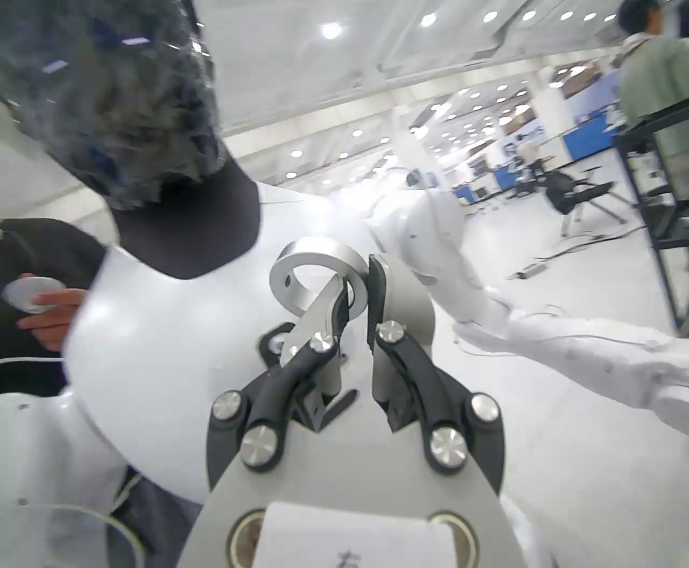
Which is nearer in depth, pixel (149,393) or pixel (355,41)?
Pixel (149,393)
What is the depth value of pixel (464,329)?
Around 46.5 centimeters
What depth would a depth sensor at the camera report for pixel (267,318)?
Around 18.4 centimeters
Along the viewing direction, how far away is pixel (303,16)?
Around 308.1 centimeters
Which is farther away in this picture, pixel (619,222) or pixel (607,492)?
Pixel (619,222)
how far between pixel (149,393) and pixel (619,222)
Around 421.8 centimeters
